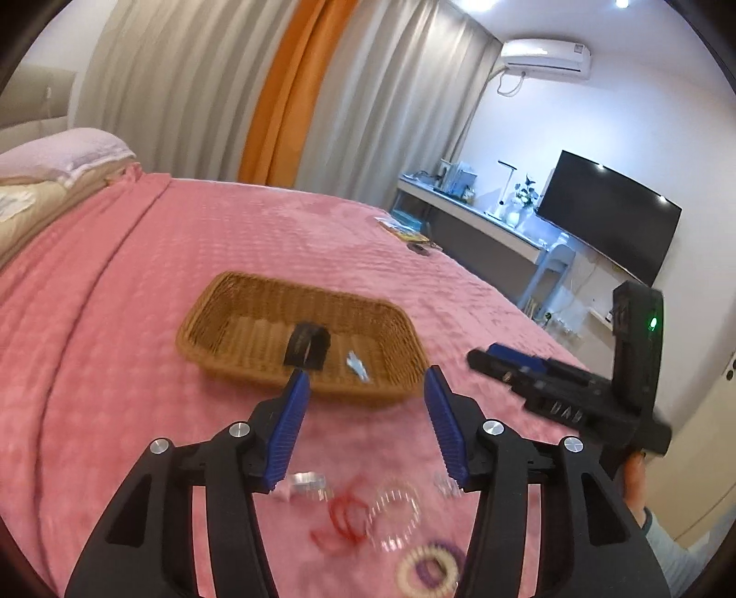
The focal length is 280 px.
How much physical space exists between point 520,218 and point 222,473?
7.340 ft

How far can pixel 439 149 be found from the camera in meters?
2.233

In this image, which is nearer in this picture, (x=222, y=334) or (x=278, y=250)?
(x=222, y=334)

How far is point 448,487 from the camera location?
0.255 metres

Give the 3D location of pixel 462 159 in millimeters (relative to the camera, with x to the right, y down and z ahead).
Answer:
(873, -1337, 2273)

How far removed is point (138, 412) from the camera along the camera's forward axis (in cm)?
20.4

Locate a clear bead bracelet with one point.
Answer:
(396, 506)

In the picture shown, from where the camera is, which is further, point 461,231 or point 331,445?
point 461,231

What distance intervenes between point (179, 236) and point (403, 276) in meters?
0.578

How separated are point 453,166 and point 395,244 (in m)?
1.643

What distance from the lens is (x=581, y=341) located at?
1.461 metres

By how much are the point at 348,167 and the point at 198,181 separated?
4.089ft

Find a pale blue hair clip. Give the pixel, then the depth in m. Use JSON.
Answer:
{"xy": [358, 366], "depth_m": 0.361}

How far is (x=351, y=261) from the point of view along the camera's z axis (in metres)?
0.718

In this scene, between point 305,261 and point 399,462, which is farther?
point 305,261

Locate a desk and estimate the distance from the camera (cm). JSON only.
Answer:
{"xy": [483, 221], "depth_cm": 153.6}

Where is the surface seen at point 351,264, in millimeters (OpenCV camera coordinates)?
(-40, -98, 697)

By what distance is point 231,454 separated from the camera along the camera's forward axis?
68 millimetres

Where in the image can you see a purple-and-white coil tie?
(426, 573)

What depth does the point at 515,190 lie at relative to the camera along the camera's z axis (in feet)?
6.022

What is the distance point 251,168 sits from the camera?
5.503ft

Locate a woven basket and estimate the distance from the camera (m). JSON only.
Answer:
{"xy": [221, 318], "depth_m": 0.350}

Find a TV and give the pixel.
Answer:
(607,216)
